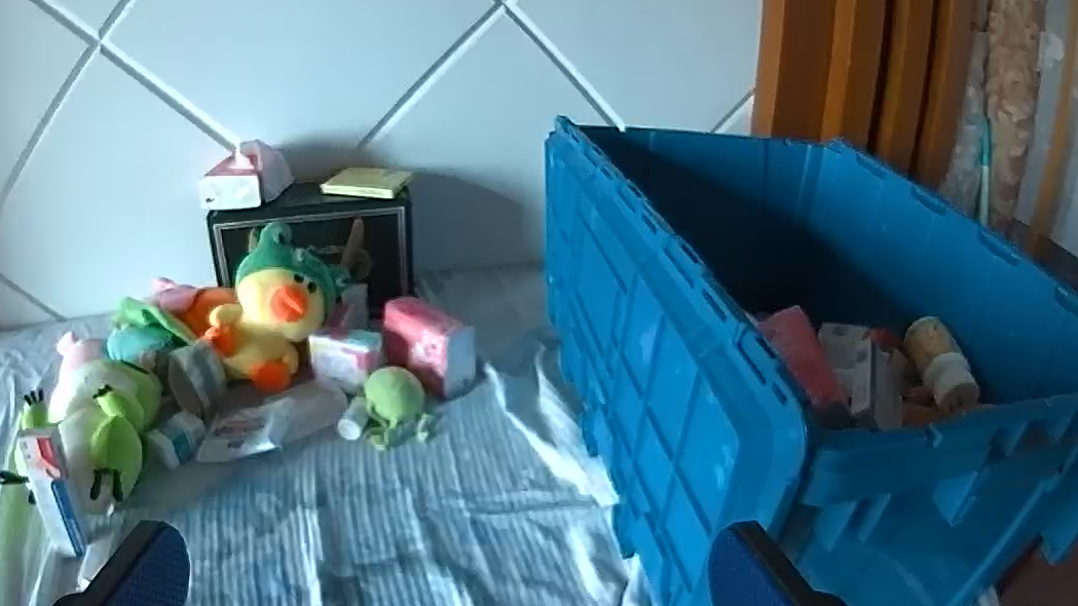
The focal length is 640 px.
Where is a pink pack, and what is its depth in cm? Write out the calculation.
Pixel: (426, 343)
Edge pixels: (382, 319), (476, 377)
Size in pixels = sqrt((476 - 382)^2 + (377 - 319)^2) = 110 px
Actual size: about 13.2 cm
Depth = focal length * actual size / size in pixels = 640 * 13.2 / 110 = 76.8 cm
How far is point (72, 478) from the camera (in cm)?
51.4
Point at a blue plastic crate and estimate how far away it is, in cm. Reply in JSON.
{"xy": [678, 400], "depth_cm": 33.8}
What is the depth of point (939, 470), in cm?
24.0
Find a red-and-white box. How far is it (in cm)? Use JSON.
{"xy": [57, 498], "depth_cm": 49.9}
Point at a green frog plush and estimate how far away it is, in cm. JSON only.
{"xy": [107, 419], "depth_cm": 56.6}
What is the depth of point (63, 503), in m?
0.503
